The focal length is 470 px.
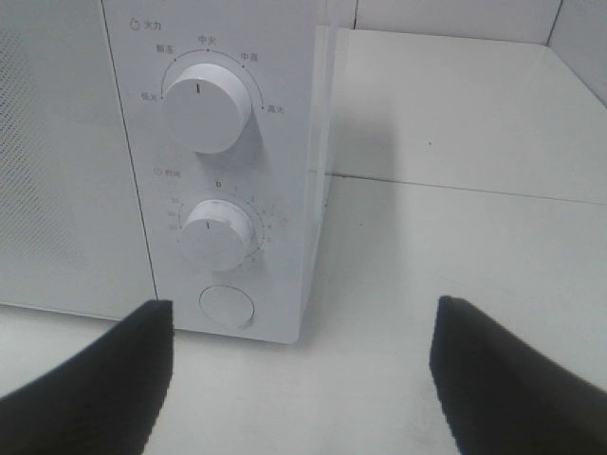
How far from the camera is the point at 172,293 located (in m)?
0.30

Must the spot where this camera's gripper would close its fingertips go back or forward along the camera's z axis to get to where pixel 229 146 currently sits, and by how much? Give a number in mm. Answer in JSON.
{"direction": "forward", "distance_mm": 94}

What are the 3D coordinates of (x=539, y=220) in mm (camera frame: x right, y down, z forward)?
(233, 11, 471)

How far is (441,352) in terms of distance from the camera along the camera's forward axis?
0.11 m

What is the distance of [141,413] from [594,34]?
873mm

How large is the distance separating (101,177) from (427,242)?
0.29m

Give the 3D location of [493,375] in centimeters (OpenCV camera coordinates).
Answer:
(3.5, 3.1, 8.9)

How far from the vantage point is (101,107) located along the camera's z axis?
232mm

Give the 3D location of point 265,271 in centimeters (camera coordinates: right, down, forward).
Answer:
(-2.2, 3.7, 27.6)

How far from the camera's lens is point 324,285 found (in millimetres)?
382

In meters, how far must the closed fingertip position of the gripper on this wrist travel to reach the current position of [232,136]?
0.12

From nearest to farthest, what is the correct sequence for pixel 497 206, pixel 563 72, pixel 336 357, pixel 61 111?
pixel 61 111 < pixel 336 357 < pixel 497 206 < pixel 563 72

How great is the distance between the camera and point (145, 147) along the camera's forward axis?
240 millimetres

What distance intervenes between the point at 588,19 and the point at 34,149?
2.759ft

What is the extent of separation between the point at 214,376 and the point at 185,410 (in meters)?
0.03

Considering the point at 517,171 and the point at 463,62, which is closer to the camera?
the point at 517,171

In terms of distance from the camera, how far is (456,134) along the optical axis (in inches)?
23.88

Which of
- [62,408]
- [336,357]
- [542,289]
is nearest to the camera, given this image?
[62,408]

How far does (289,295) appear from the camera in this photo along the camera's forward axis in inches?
11.23

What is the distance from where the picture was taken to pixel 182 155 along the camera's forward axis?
0.787 feet

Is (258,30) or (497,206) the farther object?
(497,206)

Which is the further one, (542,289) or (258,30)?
(542,289)

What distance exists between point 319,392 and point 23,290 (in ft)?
0.68

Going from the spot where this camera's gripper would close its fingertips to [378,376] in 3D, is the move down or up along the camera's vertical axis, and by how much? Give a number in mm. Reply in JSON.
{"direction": "down", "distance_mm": 79}

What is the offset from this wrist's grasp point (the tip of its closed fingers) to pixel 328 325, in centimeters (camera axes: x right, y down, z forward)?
(1.8, 5.4, 22.8)

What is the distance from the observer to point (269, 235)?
0.26 meters

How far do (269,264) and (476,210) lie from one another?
28.1 cm
